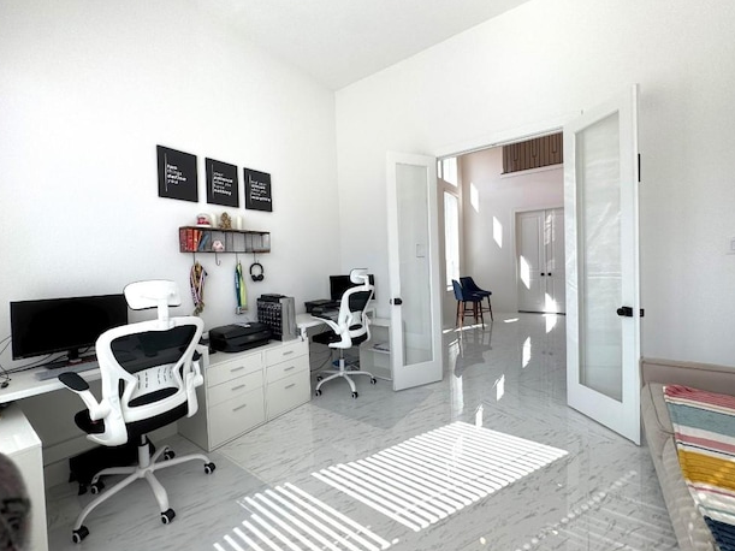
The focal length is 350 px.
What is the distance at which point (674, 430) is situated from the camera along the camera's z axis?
1620 millimetres

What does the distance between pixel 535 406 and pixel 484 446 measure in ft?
2.80

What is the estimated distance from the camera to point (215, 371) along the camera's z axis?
8.34ft

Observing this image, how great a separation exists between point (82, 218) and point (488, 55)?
3.67 m

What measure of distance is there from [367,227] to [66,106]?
2908 mm

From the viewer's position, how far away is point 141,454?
2.03 meters

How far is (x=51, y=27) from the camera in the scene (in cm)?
223

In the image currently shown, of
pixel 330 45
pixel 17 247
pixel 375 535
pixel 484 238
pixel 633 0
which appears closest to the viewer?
pixel 375 535

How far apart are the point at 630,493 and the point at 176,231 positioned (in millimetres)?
3499

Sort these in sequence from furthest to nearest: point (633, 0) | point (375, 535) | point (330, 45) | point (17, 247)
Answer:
point (330, 45), point (633, 0), point (17, 247), point (375, 535)

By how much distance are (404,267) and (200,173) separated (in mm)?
2114

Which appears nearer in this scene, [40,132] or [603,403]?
[40,132]

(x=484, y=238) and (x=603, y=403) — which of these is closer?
(x=603, y=403)

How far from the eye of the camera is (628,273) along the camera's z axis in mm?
2338

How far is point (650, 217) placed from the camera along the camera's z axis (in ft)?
8.60

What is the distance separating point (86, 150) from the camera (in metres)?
2.35

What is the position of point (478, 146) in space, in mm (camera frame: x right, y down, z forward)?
(1106, -1291, 3477)

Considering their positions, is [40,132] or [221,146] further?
[221,146]

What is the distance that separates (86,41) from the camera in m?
2.37

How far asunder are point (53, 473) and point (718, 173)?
477cm

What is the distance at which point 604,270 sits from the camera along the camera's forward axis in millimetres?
2670

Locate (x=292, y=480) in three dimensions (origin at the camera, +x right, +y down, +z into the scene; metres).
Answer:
(-0.45, 1.25, 2.13)

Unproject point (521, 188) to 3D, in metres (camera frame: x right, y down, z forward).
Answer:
(3.34, -1.89, 7.56)
